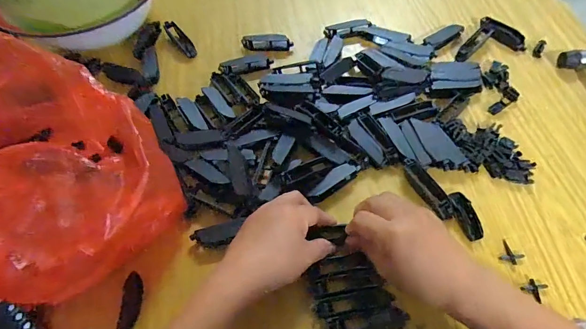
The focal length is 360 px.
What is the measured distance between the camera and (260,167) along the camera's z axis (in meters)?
0.408

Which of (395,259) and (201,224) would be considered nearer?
(395,259)

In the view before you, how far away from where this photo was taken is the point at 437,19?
1.846 ft

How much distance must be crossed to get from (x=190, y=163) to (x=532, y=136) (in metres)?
0.407

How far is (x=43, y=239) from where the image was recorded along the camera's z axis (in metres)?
0.301

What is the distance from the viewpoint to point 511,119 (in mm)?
444

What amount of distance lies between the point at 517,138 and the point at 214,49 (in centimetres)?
42.5

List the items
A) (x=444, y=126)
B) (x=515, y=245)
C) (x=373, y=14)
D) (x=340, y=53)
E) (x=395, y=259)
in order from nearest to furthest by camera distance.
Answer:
(x=395, y=259) < (x=515, y=245) < (x=444, y=126) < (x=340, y=53) < (x=373, y=14)

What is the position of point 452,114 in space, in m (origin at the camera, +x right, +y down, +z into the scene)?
(0.195, -0.061, 0.436)

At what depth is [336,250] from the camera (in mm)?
348

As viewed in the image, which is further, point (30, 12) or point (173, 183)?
point (30, 12)

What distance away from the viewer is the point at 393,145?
0.414 m

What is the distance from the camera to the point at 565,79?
0.476 m

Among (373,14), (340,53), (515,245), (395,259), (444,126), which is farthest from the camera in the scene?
(373,14)

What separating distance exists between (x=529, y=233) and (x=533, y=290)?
0.059 meters

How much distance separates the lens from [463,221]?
366 mm

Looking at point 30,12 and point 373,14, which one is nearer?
point 30,12

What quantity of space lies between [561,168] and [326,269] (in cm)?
29.6

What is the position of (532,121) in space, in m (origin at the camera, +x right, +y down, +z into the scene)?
(0.297, -0.054, 0.442)

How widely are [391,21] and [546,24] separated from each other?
0.224 metres

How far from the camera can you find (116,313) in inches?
13.30

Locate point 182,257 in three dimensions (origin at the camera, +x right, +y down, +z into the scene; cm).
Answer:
(-11.7, 9.9, 37.6)

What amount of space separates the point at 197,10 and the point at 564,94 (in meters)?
0.545
